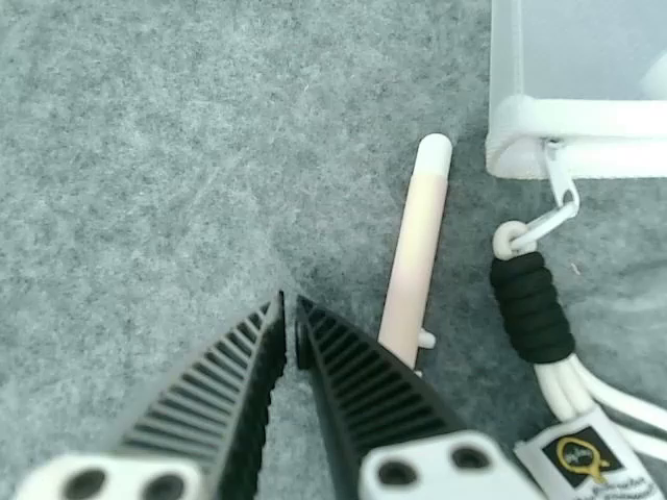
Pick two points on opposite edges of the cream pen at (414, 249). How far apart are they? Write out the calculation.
Actual size ≈ 1.3 cm
Opposite edges: (396, 247), (434, 252)
Apparent size = sqrt((434 - 396)^2 + (252 - 247)^2) = 38 px
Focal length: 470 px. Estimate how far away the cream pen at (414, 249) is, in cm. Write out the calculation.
Distance from the camera = focal length * actual size / apparent size = 470 * 1.3 / 38 = 16.1 cm
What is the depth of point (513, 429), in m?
0.160
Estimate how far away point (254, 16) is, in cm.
20.1
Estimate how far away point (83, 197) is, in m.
0.187
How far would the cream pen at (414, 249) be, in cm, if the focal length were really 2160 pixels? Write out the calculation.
Distance from the camera = focal length * actual size / apparent size = 2160 * 1.3 / 38 = 73.9 cm
